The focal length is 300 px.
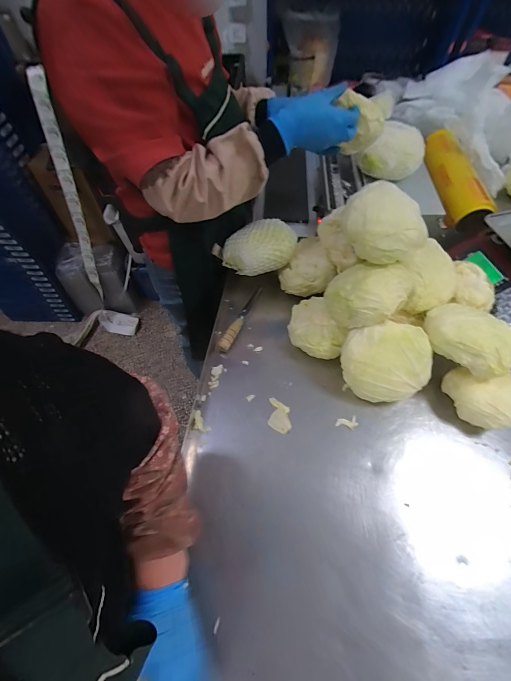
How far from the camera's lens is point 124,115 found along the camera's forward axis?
0.463m

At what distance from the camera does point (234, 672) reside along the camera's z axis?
1.334ft

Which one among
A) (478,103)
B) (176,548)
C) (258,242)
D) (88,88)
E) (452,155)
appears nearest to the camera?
(176,548)

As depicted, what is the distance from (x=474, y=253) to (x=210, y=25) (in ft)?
2.402

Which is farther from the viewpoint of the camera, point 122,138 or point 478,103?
point 478,103

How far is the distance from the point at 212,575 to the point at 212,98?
0.838 metres

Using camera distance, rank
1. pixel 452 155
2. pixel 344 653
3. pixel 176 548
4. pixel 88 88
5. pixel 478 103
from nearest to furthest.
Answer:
pixel 176 548
pixel 344 653
pixel 88 88
pixel 452 155
pixel 478 103

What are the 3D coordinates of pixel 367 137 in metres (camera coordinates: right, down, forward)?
(0.233, -0.423, 0.633)

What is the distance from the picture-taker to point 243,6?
46.81 inches

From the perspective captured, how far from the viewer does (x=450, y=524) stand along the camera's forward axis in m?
0.498

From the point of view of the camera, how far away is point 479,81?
991mm

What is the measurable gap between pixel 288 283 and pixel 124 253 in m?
1.175

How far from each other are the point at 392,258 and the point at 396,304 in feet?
0.269

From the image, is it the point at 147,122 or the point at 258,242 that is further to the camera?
the point at 258,242

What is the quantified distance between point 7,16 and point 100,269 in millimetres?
965

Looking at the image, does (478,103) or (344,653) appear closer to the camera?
(344,653)

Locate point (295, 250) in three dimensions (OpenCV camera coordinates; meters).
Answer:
(0.095, -0.211, 0.716)

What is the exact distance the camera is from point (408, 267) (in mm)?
579

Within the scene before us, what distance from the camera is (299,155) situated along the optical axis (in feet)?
2.820

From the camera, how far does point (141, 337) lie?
1735 mm

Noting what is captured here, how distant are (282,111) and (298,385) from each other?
20.23 inches

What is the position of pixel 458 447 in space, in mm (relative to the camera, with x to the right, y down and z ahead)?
(372, 196, 558)

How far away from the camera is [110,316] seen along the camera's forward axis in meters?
1.741
